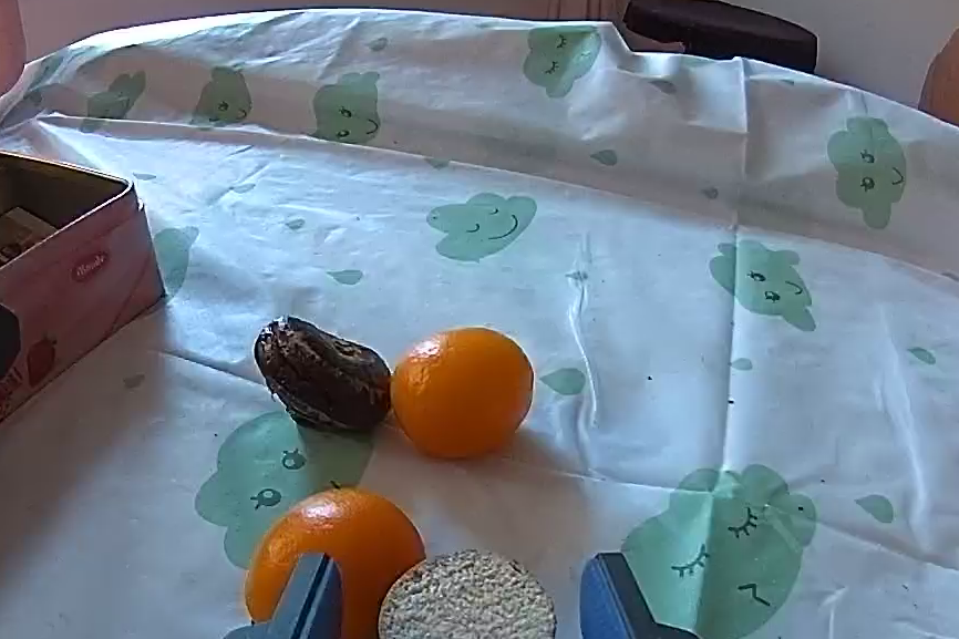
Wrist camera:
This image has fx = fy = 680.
If an object sitting exactly at the photo's centre swapped places with the dark wrinkled fruit at 328,383, which way would that object move, right or left?
Options: left | right
Answer:
left
Pushing the dark wrinkled fruit at 328,383 leftward: does that bring it nearer the image centre?
Options: yes | no
Answer:
no
